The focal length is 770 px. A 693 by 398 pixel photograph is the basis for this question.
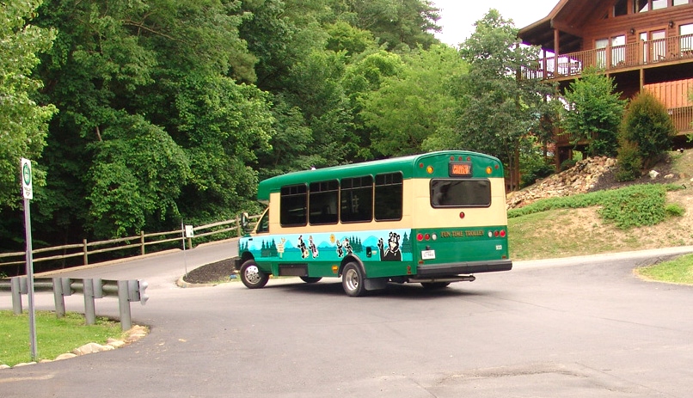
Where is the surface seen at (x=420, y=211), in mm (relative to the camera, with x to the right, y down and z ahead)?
(1484, 260, 15586)

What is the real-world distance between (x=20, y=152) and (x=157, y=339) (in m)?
13.9

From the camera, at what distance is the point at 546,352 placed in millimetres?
9430

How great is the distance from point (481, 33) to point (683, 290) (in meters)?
24.9

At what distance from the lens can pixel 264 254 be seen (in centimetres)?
1988

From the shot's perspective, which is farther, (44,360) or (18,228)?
(18,228)

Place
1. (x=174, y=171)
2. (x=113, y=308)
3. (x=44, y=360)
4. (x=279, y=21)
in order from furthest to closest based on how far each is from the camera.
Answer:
(x=279, y=21), (x=174, y=171), (x=113, y=308), (x=44, y=360)

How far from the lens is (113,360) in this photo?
392 inches

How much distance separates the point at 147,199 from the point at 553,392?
93.1 feet

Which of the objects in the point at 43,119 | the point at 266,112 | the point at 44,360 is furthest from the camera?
the point at 266,112

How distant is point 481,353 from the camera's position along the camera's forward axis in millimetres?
9539

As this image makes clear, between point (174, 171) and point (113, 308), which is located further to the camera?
point (174, 171)

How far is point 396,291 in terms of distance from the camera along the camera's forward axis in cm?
1788

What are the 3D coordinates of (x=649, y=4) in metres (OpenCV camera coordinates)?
(15.52, -9.95, 39.53)

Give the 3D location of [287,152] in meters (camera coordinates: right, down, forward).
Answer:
(-3.77, -2.97, 49.47)

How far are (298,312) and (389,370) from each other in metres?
6.20

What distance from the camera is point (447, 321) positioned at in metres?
12.5

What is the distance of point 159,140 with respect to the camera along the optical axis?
111ft

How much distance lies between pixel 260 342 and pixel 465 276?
704cm

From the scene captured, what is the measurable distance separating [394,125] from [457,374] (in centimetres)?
4377

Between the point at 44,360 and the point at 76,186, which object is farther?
the point at 76,186

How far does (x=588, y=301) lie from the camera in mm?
14406

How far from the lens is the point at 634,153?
30.4 meters
